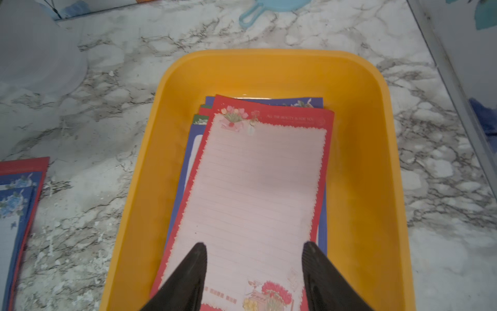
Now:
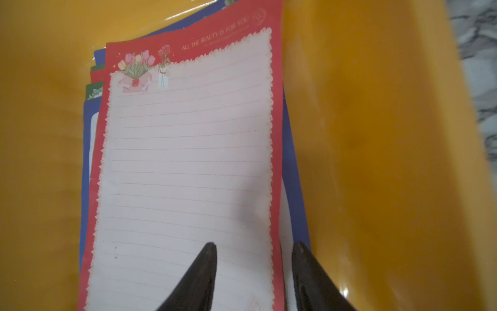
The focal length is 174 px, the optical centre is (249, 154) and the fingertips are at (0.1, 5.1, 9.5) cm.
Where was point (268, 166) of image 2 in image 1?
[312, 210]
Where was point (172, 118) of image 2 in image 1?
[253, 154]
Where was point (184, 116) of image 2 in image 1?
[261, 155]
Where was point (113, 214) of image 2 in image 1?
[199, 203]
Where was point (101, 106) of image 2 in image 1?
[205, 131]
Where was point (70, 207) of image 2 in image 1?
[169, 191]
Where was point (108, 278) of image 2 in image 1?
[189, 247]
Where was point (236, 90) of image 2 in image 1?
[296, 152]
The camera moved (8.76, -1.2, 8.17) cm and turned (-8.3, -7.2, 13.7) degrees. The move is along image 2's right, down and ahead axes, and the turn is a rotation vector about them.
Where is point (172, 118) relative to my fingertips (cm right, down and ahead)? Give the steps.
Match in image 1: (253, 154)
Lens distortion: small
Corrected for the turn = (253, 154) rotated by (8.3, 7.2, -13.7) degrees = (272, 125)
Parallax in x = 272 - 172 = 100 px
Pixels from centre = 272 - 249 = 23 px
Depth = (focal length × move right - pixels from centre × move ahead) / parallax = (174 × 8.76 - 23 × 8.17) / 100 = (1524.24 - 187.91) / 100 = 1336.33 / 100 = 13.4 cm
Right of the camera ≈ -5.9 cm
Down from the camera ≈ -2.5 cm
From the fingertips = (right, down, depth) - fingertips = (-5.9, -2.5, 13.4) - (0.1, 5.1, 9.5) = (-6.0, -7.6, 3.9) cm
Between the fingers? no
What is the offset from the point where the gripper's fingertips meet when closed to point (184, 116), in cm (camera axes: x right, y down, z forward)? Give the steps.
Match in image 1: (261, 155)
Lens distortion: small
Corrected for the turn = (261, 155) rotated by (8.3, 7.2, -13.7) degrees = (280, 124)
Parallax in x = 280 - 184 = 96 px
Pixels from centre = 280 - 249 = 31 px
Depth = (focal length × move right - pixels from centre × move ahead) / parallax = (174 × 8.76 - 31 × 8.17) / 96 = (1524.24 - 253.27) / 96 = 1270.97 / 96 = 13.2 cm
Right of the camera ≈ -5.0 cm
Down from the camera ≈ -2.7 cm
From the fingertips = (right, down, depth) - fingertips = (-5.0, -2.7, 13.2) - (0.1, 5.1, 9.5) = (-5.1, -7.8, 3.7) cm
Between the fingers? no
